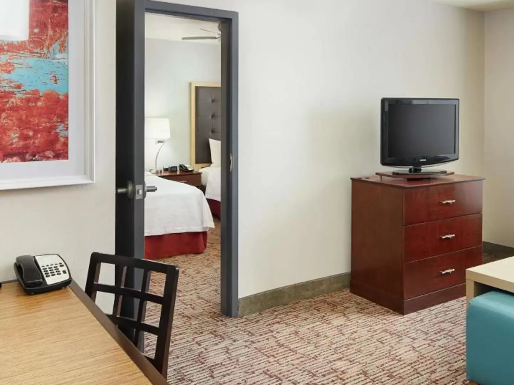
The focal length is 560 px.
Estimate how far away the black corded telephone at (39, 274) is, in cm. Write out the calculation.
Opposite edges: (15, 273), (70, 273)
Actual size across the view ≈ 19.6 cm
Size in the image = 70 - 15 = 55 px
Depth = focal length * actual size / size in the image = 560 * 19.6 / 55 = 199.6 cm
